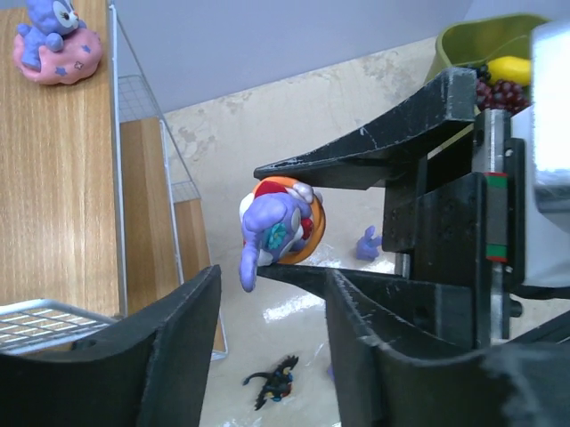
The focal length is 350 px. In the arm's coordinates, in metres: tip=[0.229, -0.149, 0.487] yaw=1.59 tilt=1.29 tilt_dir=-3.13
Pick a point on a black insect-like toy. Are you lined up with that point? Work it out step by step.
Black insect-like toy: at (278, 387)
Going straight down, the gripper lands at: (276, 356)
Error right in the picture ≈ 0.004 m
Error up in the picture ≈ -0.047 m
Picture right, in the arm's axes = (cos(yaw), sin(yaw)) = (cos(1.59), sin(1.59)) = (-0.019, 1.000)
Picture up, in the arm's axes = (-sin(yaw), cos(yaw)) = (-1.000, -0.019)
Move = error right * picture right + error up * picture up = 0.004 * (-0.019, 1.000) + (-0.047) * (-1.000, -0.019) = (0.047, 0.005) m
New position = tip + move = (0.229, -0.149) + (0.047, 0.005) = (0.276, -0.144) m
Length of the move = sqrt(0.047^2 + 0.005^2) = 0.047 m
Lined up (within 0.02 m)? 0.047 >= 0.02, so no
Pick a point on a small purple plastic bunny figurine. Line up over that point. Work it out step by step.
Small purple plastic bunny figurine: at (54, 18)
Going straight down, the gripper lands at: (276, 356)
Error right in the picture ≈ -0.148 m
Error up in the picture ≈ 0.176 m
Picture right, in the arm's axes = (cos(yaw), sin(yaw)) = (cos(1.59), sin(1.59)) = (-0.019, 1.000)
Picture up, in the arm's axes = (-sin(yaw), cos(yaw)) = (-1.000, -0.019)
Move = error right * picture right + error up * picture up = -0.148 * (-0.019, 1.000) + 0.176 * (-1.000, -0.019) = (-0.173, -0.151) m
New position = tip + move = (0.229, -0.149) + (-0.173, -0.151) = (0.056, -0.300) m
Length of the move = sqrt((-0.173)^2 + (-0.151)^2) = 0.230 m
Lined up to begin with (within 0.02 m)? 0.230 >= 0.02, so no
